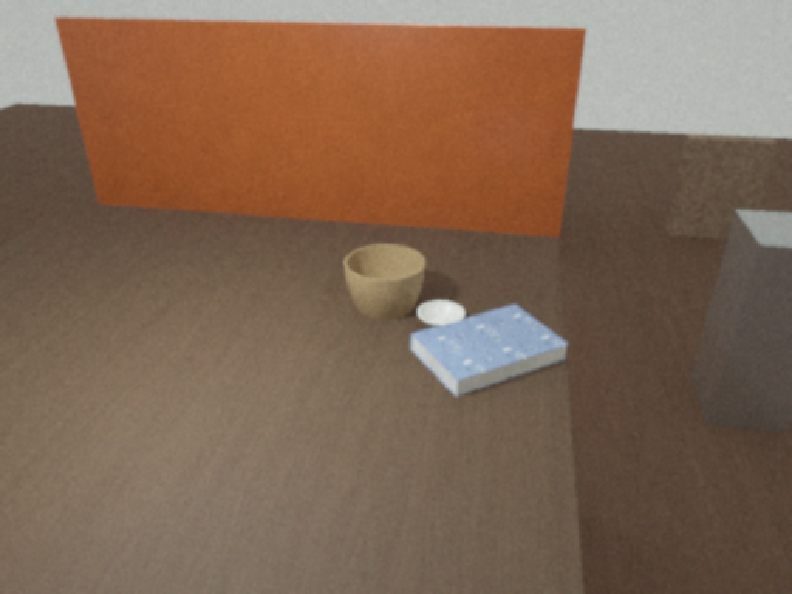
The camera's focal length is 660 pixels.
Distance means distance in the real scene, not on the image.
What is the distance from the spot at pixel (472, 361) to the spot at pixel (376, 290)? 214 mm
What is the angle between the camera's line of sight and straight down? 60°
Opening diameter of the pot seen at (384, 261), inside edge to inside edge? 133 mm
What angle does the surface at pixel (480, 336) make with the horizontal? 0°
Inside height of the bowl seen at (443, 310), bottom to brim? 20 mm
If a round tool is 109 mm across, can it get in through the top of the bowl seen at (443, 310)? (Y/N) N
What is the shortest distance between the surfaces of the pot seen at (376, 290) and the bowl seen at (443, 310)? 15 mm
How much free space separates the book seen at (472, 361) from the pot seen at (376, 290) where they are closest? 82 mm
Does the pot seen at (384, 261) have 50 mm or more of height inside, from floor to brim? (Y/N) Y
